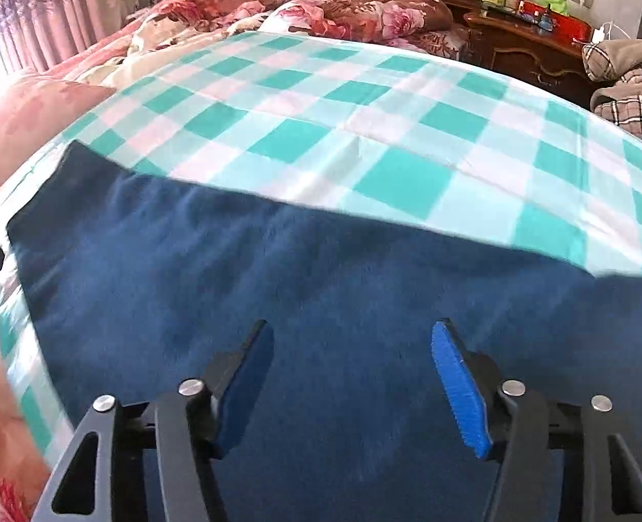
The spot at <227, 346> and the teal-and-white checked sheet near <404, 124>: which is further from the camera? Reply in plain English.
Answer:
The more distant is the teal-and-white checked sheet near <404, 124>.
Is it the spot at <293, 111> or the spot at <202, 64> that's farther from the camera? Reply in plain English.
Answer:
It's the spot at <202, 64>.
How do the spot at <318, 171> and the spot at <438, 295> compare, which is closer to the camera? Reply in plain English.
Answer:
That's the spot at <438, 295>.
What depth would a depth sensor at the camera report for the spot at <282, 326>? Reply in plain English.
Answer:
About 6.1 inches from the camera.
